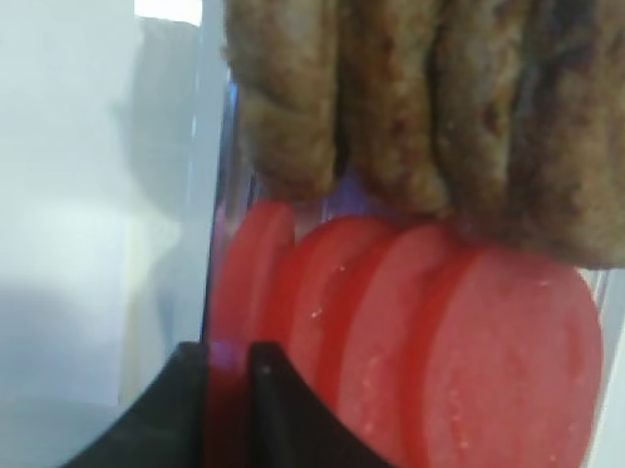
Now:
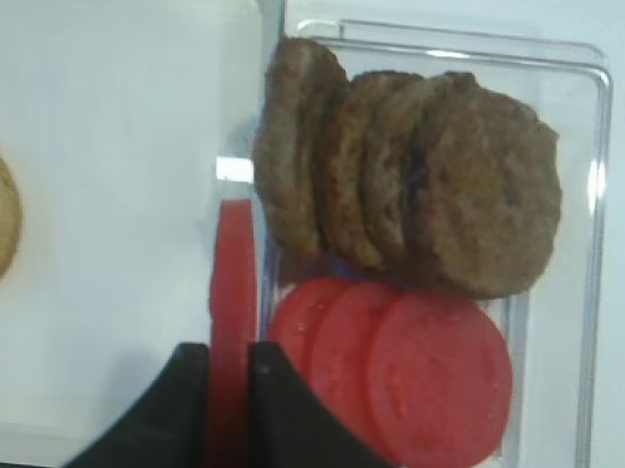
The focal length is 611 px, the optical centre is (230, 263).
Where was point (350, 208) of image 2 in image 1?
[413, 105]
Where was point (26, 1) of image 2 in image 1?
out of view
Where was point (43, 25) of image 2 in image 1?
out of view
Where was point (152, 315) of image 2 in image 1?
[41, 263]
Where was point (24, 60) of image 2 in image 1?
out of view
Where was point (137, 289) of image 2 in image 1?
[12, 219]
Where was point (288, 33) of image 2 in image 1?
out of view
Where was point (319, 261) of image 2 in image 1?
[334, 197]
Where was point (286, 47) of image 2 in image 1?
out of view
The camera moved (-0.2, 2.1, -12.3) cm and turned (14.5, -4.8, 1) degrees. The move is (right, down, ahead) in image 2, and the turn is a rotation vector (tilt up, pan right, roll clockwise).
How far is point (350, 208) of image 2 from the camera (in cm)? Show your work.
In image 1: (413, 105)
Lens distortion: small
Corrected for the turn = (413, 105) rotated by (-14.5, 4.8, -1) degrees = (462, 257)
Parallax in x = 462 - 350 = 112 px
Pixels from centre = 462 - 230 = 232 px
Depth = (focal length × move right - pixels from centre × move ahead) / parallax = (611 × (-0.2) - 232 × (-12.3)) / 112 = (-122.2 - (-2853.6)) / 112 = 2731.4 / 112 = 24.4 cm
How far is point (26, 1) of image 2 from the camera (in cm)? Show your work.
In image 1: out of view, so can't triangulate
Depth by eye ≈ 31.6 cm
